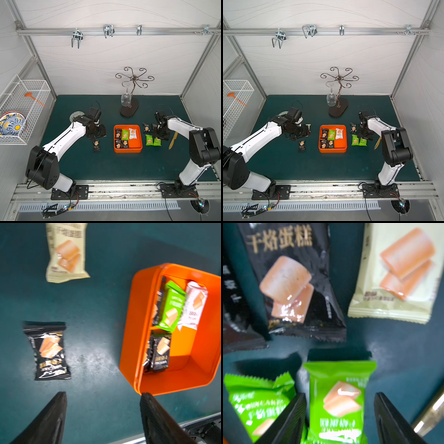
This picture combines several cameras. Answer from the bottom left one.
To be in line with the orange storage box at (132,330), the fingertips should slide 4.3cm right.
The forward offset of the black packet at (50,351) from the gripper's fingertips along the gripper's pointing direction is 7.6cm.
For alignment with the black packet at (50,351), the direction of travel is left.
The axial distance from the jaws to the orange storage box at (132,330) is 11.0cm.
